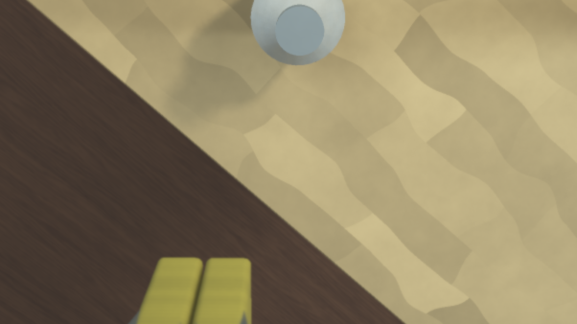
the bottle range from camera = 35 centimeters
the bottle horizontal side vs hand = right
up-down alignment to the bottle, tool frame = 3 centimeters up
